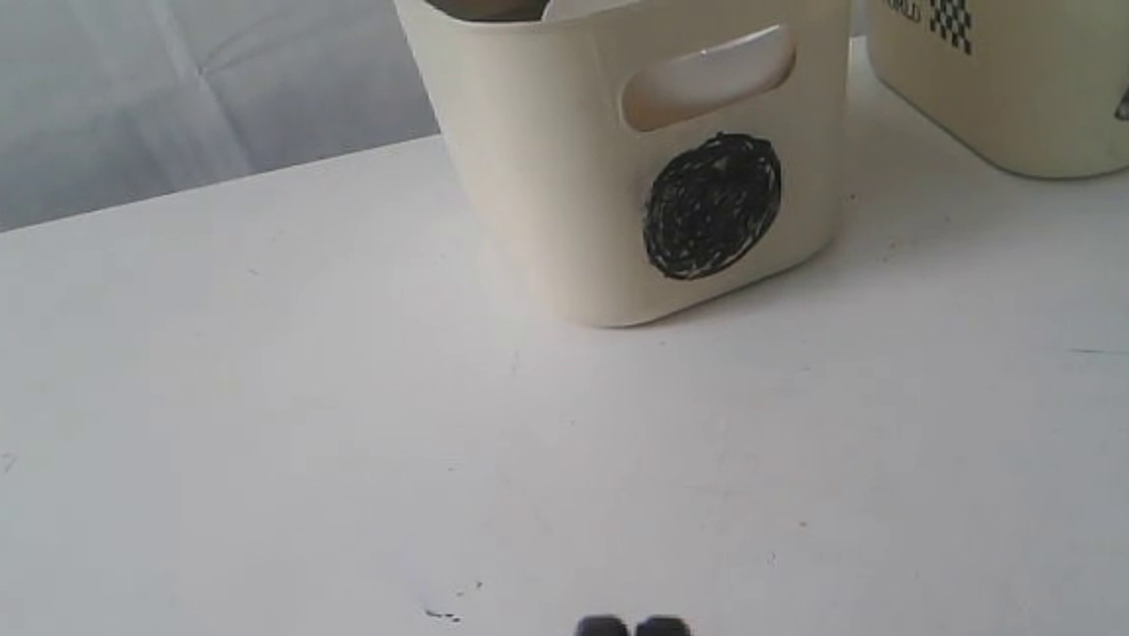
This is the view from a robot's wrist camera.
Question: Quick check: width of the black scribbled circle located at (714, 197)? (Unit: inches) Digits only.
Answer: 2.7

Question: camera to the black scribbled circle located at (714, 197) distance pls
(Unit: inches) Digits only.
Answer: 16.9

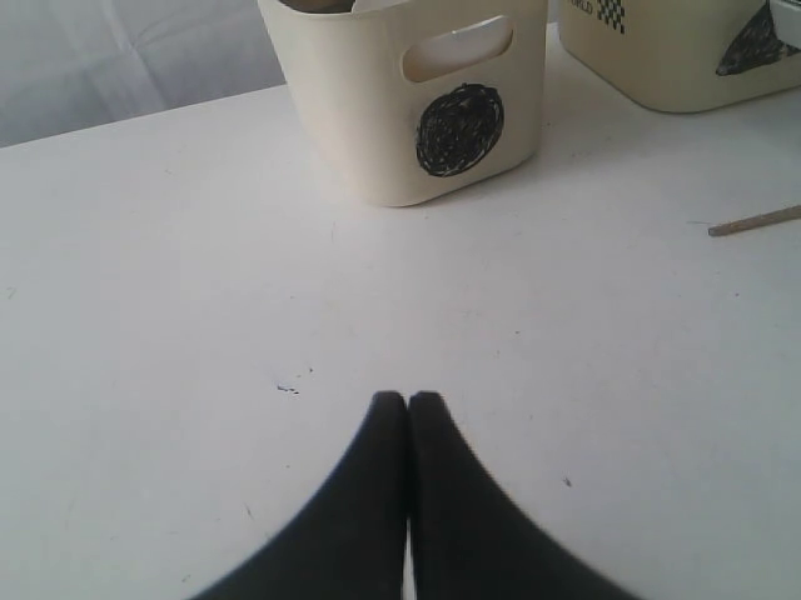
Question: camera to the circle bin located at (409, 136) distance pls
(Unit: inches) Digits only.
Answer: 16.5

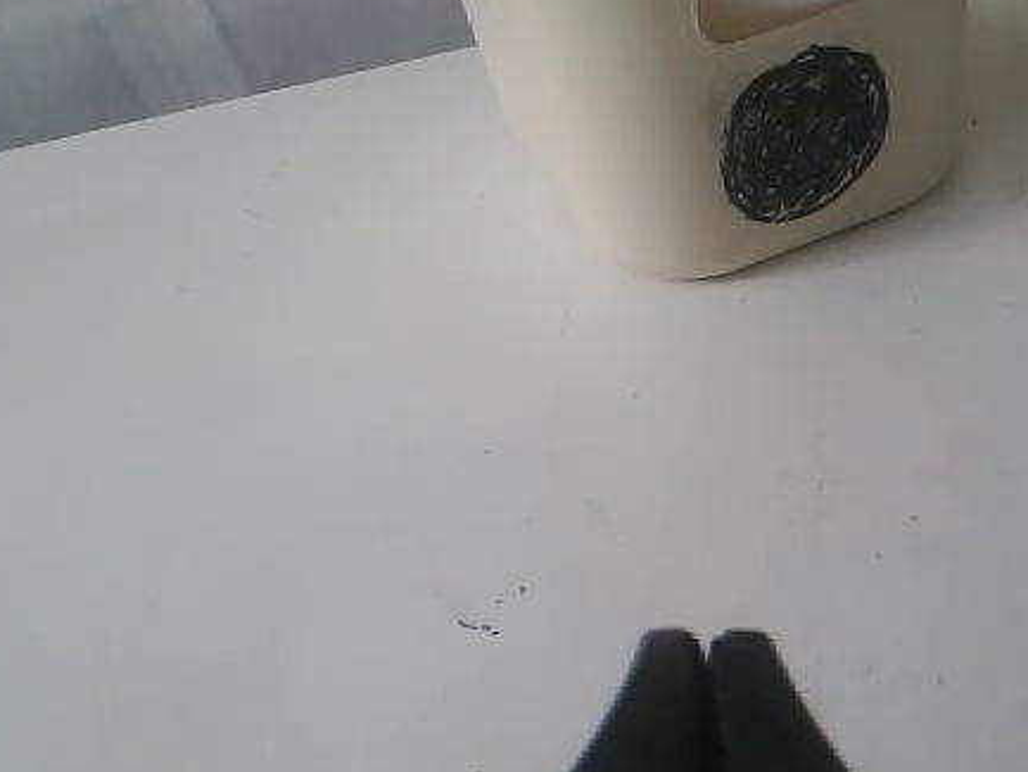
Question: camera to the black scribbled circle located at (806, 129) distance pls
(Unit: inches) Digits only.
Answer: 16.5

